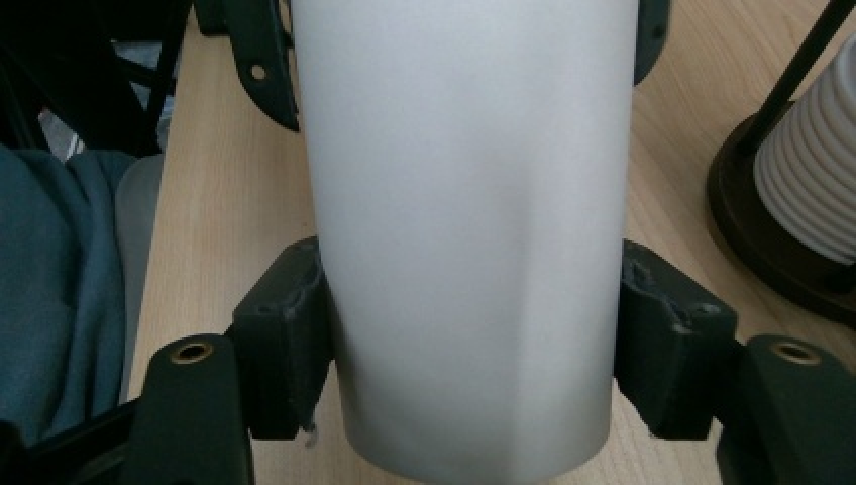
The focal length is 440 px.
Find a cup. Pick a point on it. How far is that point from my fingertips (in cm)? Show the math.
Where the fingertips would meet: pixel (461, 267), depth ≈ 11.2 cm
Cup: pixel (469, 233), depth ≈ 6.4 cm
Forward = object depth − fingertip depth = 6.4 − 11.2 = -4.8 cm
Right of the fingertips ≈ -0.3 cm
Down from the fingertips ≈ -0.8 cm
Straight-line distance = √(forward² + right² + down²) = √((-4.8)² + (-0.3)² + (-0.8)²) = 4.9 cm
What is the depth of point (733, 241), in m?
0.175
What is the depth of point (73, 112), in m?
0.344
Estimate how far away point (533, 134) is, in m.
0.061
